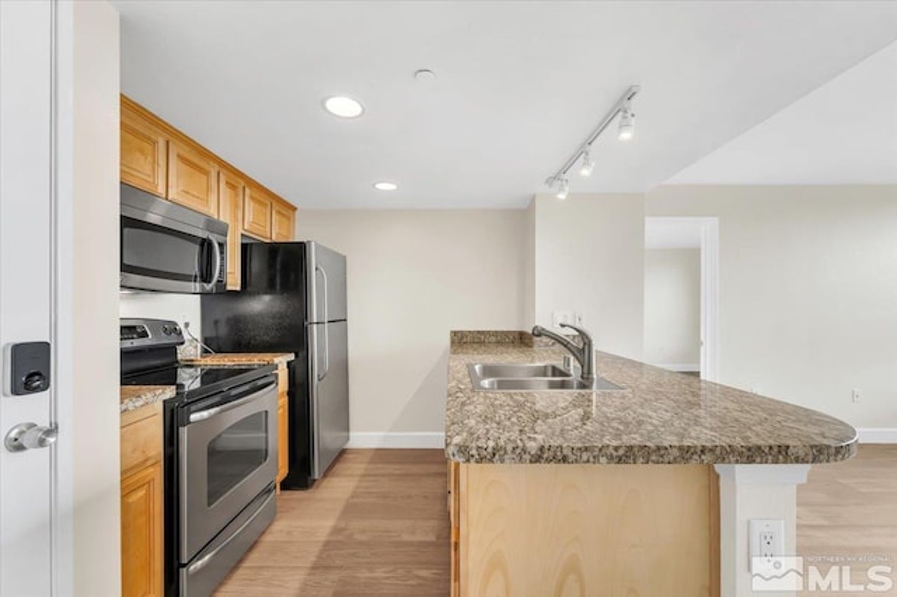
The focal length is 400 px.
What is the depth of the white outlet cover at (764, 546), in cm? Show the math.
Edge pixels: (765, 518), (766, 573)
Physical size ~ 11.5 cm
Size in the image = sqrt((766 - 765)**2 + (573 - 518)**2) = 55 px
Distance from the camera = focal length * physical size / size in the image = 400 * 11.5 / 55 = 83.6 cm
